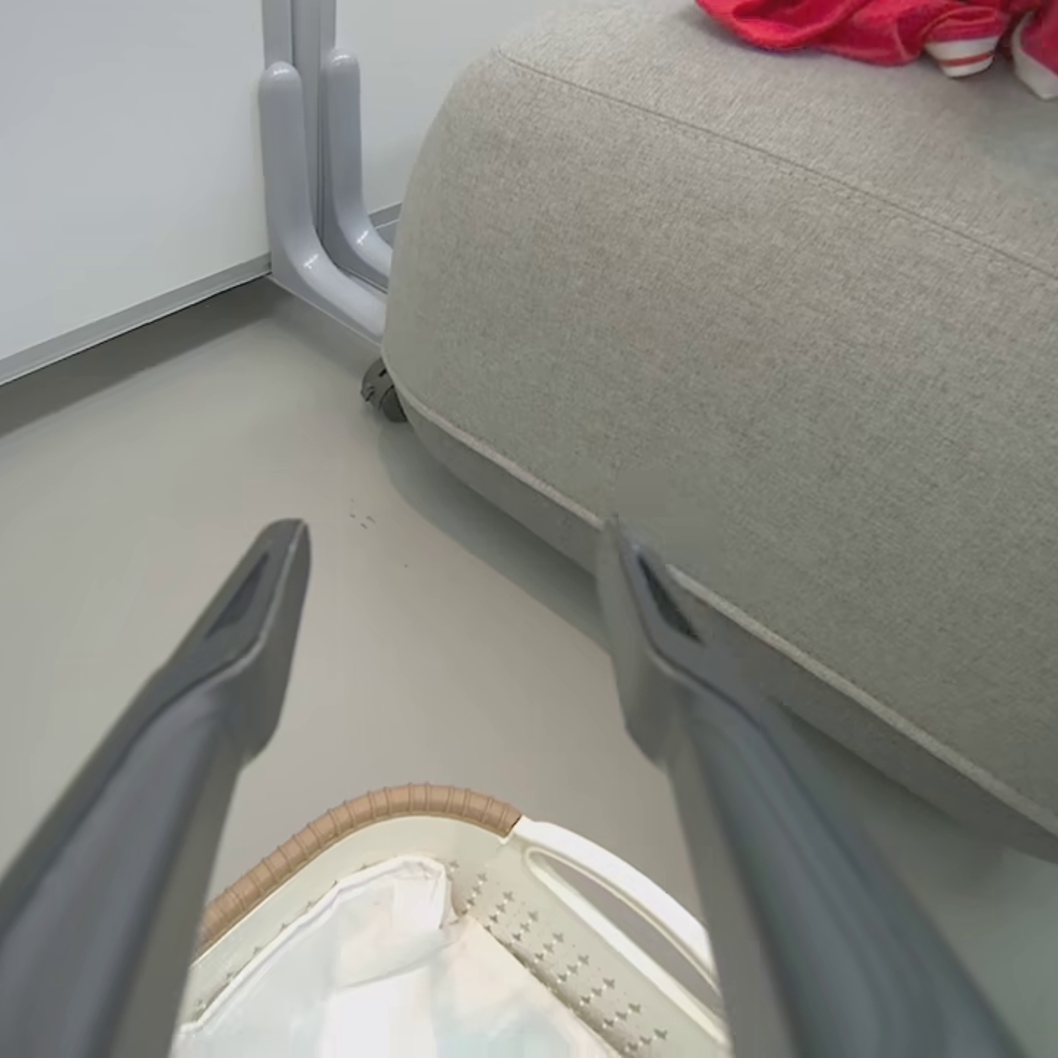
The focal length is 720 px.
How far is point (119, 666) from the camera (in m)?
0.46
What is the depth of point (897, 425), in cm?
29.4
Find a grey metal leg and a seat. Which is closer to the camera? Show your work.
Grey metal leg: pixel (284, 174), depth ≈ 61.1 cm
Seat: pixel (886, 365), depth ≈ 28.8 cm
Compare the depths: 28.8 < 61.1
Closer: seat
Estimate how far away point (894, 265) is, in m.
0.28
